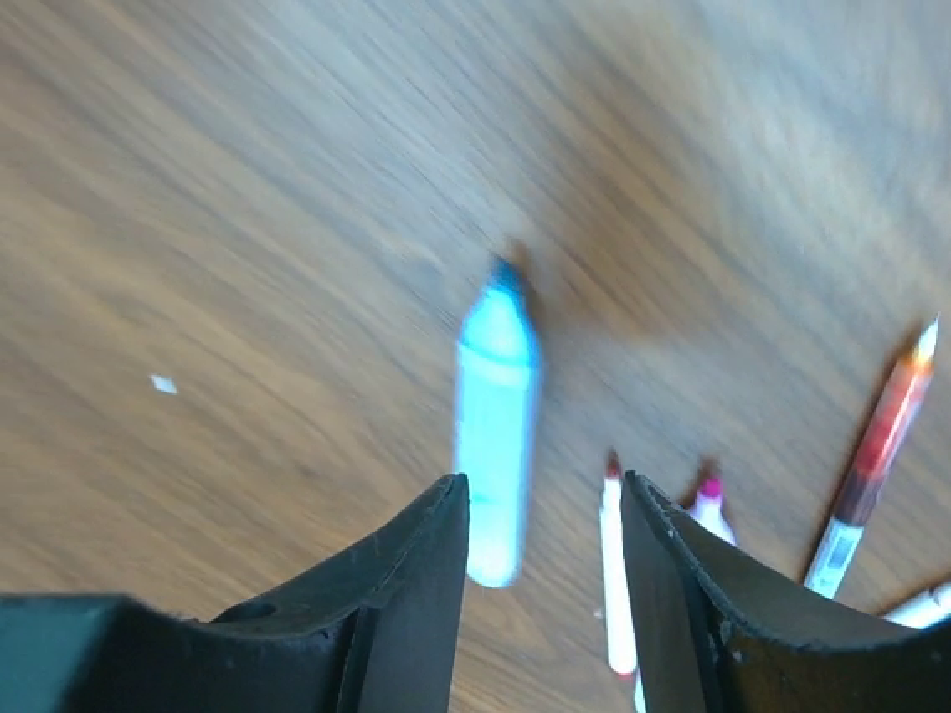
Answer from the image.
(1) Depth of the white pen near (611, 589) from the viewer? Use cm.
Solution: 21.9 cm
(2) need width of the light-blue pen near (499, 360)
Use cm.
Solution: 2.2 cm
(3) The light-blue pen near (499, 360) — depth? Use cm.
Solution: 16.9 cm
